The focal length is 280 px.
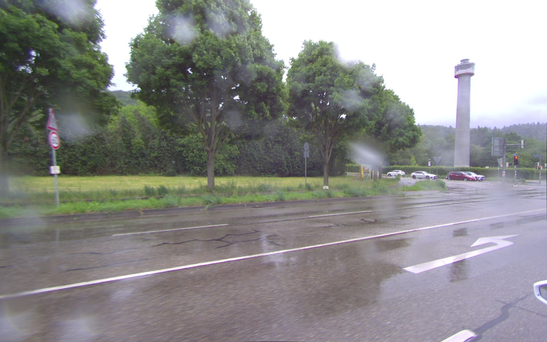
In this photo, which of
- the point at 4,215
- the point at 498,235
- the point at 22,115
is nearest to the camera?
the point at 498,235

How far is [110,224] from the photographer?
9702 millimetres

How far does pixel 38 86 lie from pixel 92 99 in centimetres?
263

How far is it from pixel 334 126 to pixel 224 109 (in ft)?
33.0

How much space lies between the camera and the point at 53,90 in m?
14.5

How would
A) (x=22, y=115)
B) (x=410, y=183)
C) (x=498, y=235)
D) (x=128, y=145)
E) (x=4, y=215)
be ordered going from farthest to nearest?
(x=128, y=145) > (x=410, y=183) > (x=22, y=115) > (x=4, y=215) > (x=498, y=235)

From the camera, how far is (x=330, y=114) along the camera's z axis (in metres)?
20.3

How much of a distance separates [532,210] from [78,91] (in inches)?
753

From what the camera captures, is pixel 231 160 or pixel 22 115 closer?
pixel 22 115

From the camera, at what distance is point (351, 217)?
8978mm

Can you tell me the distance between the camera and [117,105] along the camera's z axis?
1622 cm

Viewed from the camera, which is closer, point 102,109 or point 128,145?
point 102,109

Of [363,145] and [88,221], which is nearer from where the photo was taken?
[88,221]

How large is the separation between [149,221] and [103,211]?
1.53 m

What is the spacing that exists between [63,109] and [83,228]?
6889 mm

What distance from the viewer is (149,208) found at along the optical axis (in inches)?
403

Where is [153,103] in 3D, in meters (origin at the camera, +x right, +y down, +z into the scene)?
(-6.08, -3.34, 14.02)

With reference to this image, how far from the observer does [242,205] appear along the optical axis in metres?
12.0

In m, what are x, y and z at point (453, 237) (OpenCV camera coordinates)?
(4.13, 1.43, 6.50)

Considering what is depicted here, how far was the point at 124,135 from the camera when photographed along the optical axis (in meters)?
42.3

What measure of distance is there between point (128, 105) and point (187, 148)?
63.4 feet

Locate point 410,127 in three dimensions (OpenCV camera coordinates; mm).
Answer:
(16703, -5430, 34766)

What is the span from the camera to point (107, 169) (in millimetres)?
39867
